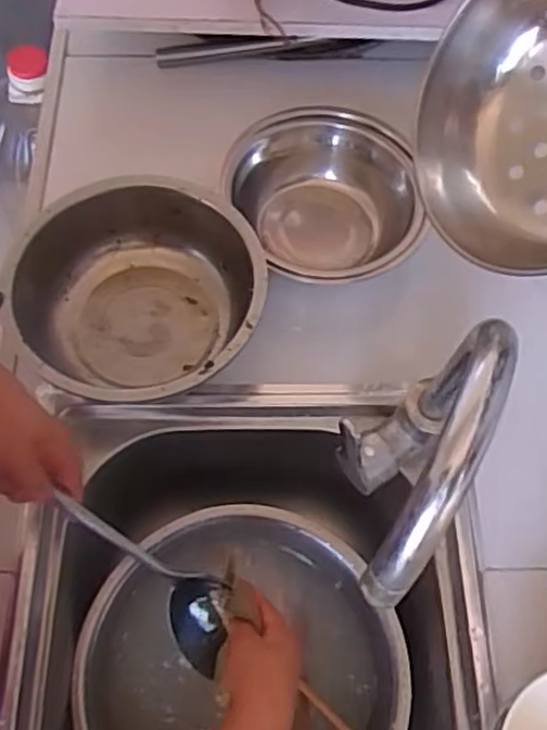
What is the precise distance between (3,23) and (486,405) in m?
1.25

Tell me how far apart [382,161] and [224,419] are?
31.5 centimetres

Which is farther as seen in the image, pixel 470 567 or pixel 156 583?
pixel 156 583

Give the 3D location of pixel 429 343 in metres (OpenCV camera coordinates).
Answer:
(0.162, -0.022, 0.744)

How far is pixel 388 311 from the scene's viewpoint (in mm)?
758

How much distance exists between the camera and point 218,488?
80.6cm

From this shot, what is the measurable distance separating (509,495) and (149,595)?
14.34 inches

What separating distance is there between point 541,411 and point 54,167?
2.361 feet

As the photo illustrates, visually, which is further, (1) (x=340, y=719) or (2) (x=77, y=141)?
(2) (x=77, y=141)

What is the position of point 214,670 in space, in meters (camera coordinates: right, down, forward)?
(-0.048, 0.247, 0.583)

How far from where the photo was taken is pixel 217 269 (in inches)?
27.42

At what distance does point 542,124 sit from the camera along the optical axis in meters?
0.52

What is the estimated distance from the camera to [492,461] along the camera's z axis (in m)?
0.72

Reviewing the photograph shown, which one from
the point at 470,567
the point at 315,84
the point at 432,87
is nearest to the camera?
the point at 432,87

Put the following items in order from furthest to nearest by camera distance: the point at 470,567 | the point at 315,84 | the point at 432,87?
the point at 315,84, the point at 470,567, the point at 432,87

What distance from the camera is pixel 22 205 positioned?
1.61 m

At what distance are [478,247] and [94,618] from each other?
0.47 meters

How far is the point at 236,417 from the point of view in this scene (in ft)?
2.17

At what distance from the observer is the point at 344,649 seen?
0.70m

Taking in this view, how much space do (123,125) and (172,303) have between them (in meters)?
0.36

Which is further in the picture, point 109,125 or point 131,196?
point 109,125

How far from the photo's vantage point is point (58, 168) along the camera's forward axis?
99.6cm

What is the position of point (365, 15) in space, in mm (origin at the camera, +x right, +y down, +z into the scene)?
(96, -366, 734)
